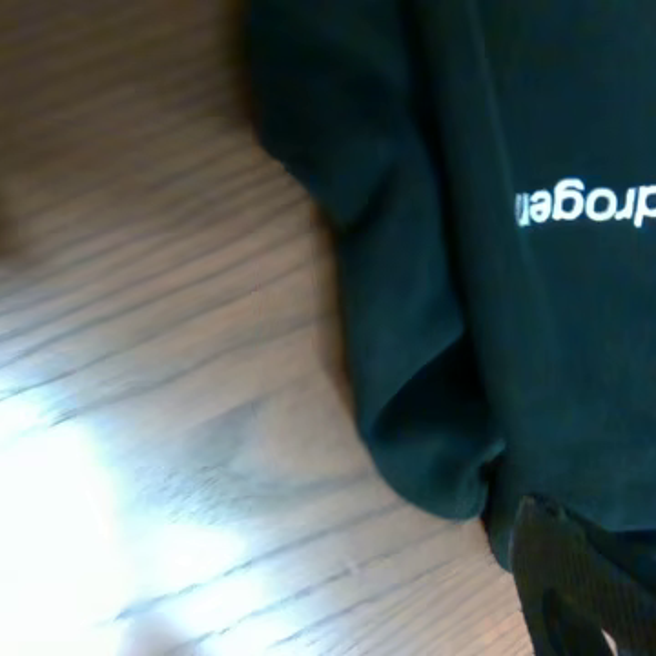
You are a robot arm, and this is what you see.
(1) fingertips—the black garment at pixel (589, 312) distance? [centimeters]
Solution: 13.2 centimeters
